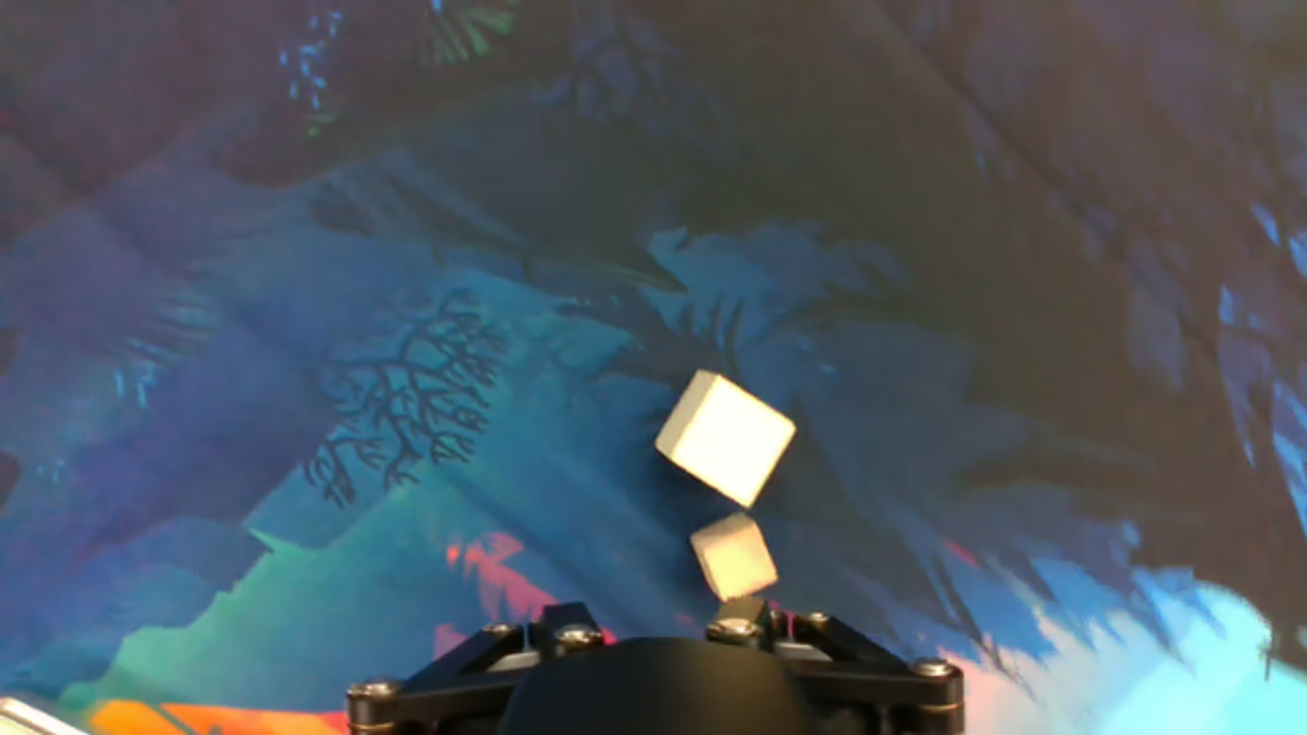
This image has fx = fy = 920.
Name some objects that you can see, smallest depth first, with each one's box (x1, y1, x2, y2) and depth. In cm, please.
white cube: [656, 370, 796, 508], 29.1 cm
small wooden cube: [690, 512, 778, 600], 30.6 cm

